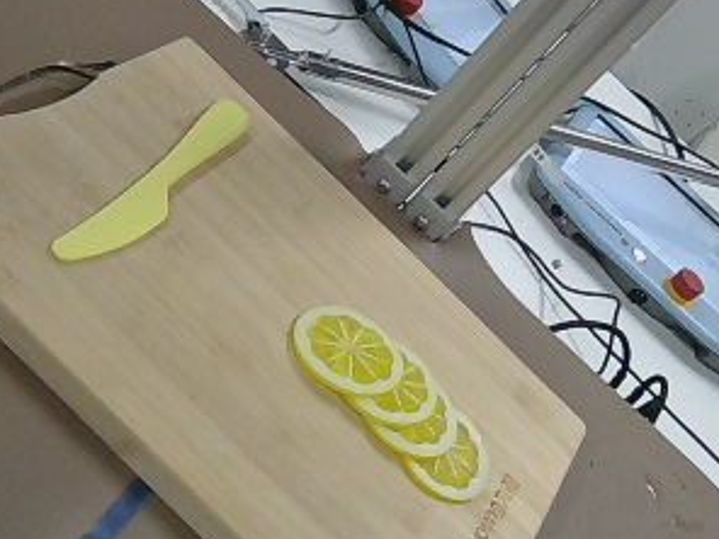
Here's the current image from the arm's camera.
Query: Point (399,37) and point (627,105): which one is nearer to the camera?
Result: Point (399,37)
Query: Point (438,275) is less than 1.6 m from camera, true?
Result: Yes
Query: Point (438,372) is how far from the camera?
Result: Around 0.602 m
